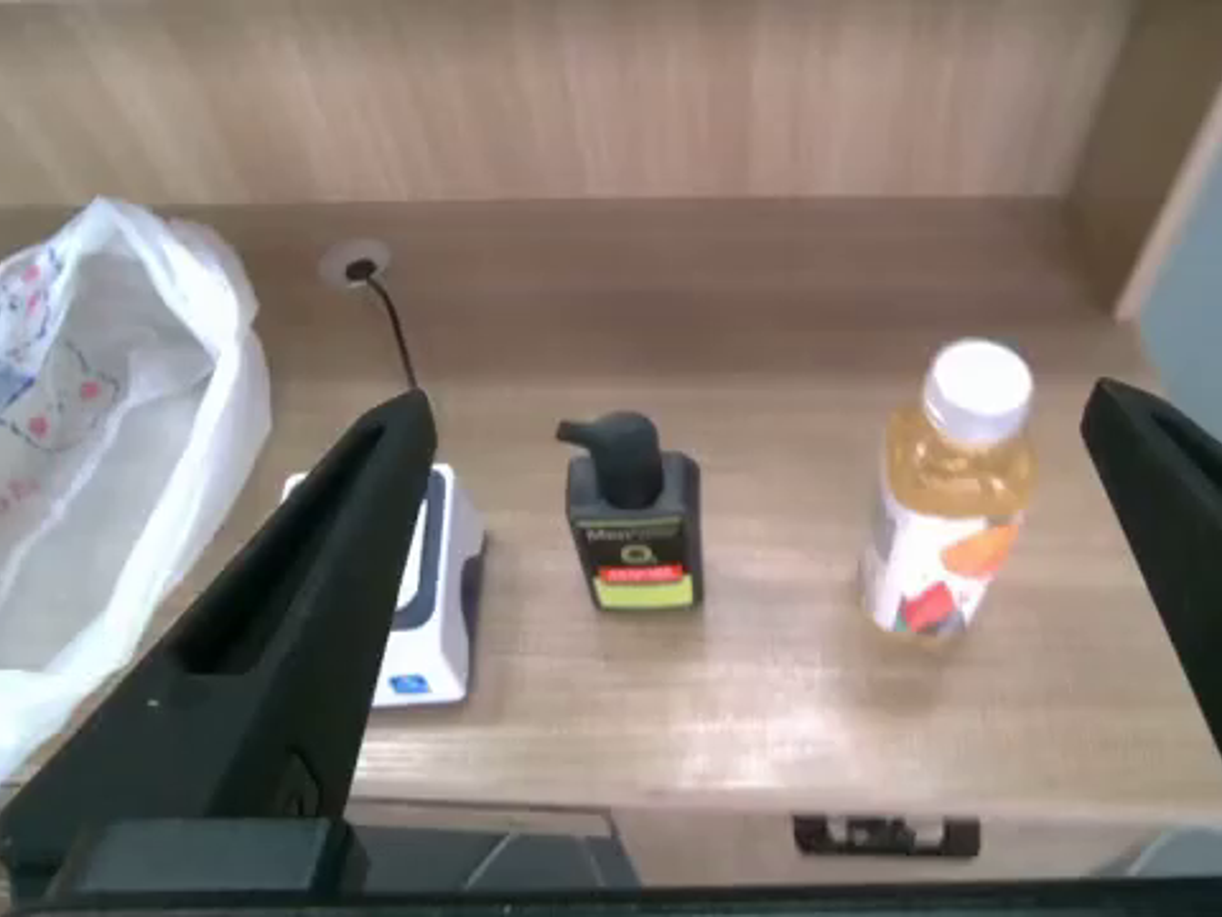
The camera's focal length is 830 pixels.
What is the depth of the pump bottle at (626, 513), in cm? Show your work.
Real size ≈ 6.5 cm
Edges: (568, 522), (699, 504)
Size in the image = √((699 − 568)² + (522 − 504)²) = 132 px
Distance from the camera = focal length × real size / size in the image = 830 × 6.5 / 132 = 40.9 cm
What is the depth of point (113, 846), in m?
0.06
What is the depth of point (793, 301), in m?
0.65
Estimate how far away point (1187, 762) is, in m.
0.43
